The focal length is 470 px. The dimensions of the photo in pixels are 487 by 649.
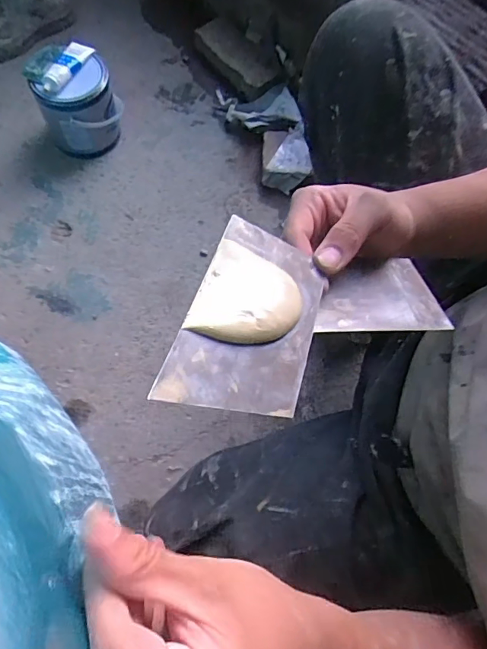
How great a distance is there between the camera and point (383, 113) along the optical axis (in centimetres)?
51.7

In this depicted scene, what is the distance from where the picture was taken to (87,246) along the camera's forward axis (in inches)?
40.36

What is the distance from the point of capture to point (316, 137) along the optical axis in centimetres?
56.0

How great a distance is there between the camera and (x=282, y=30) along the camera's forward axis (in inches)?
43.34

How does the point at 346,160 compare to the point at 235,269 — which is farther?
the point at 346,160

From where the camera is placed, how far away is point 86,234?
1035mm

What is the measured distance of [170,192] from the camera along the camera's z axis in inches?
42.61

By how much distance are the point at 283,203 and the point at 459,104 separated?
61.9cm

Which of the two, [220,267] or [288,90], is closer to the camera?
[220,267]

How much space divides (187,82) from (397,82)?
0.839 meters

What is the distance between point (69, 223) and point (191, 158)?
1.052ft

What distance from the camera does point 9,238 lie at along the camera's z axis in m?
1.010

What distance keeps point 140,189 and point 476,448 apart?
3.032 ft

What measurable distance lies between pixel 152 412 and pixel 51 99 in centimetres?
64.8

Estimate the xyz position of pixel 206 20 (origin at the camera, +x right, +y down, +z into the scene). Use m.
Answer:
(-0.093, -0.769, 1.199)

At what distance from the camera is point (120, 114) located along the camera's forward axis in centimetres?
110.4

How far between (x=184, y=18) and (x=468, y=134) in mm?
971

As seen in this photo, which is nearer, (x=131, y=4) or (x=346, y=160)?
(x=346, y=160)

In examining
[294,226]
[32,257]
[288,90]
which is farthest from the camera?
[288,90]

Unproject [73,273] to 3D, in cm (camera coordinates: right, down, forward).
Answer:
(-35.3, -10.7, 98.5)

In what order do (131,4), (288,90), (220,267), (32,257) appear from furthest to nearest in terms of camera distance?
(131,4) → (288,90) → (32,257) → (220,267)

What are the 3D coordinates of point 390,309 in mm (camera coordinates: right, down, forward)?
(106, -11, 340)

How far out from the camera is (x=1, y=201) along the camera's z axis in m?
1.045
